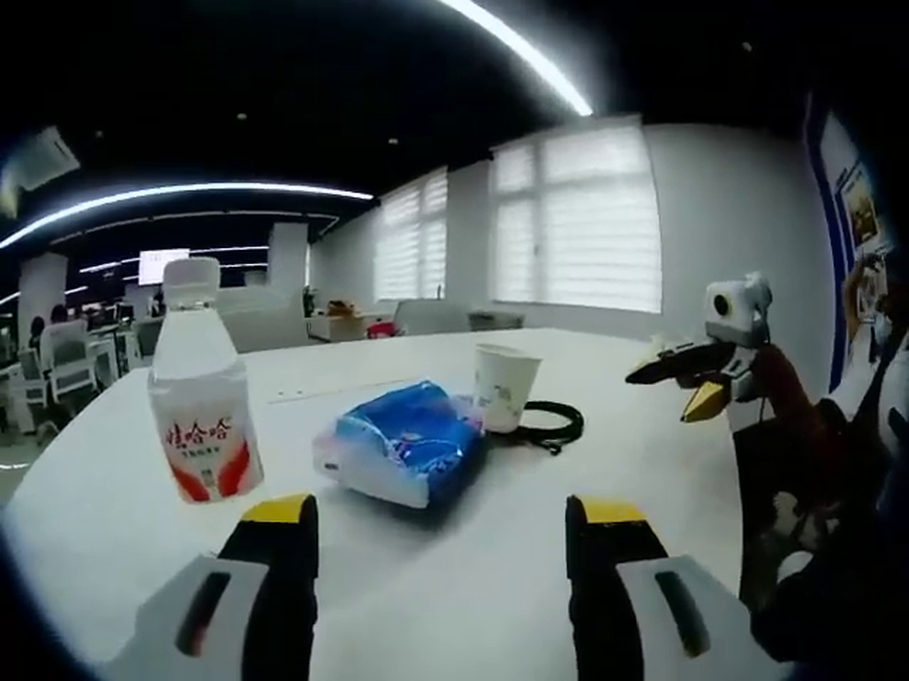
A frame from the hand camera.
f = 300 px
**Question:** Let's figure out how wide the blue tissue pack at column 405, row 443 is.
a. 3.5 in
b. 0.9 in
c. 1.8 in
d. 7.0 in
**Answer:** a.

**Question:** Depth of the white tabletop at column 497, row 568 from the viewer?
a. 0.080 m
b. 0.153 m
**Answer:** b.

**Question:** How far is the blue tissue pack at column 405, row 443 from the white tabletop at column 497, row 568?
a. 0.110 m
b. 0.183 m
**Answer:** a.

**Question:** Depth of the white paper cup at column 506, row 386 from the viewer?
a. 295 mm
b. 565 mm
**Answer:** a.

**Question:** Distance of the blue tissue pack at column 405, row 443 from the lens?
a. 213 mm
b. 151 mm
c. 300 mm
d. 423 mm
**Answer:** a.

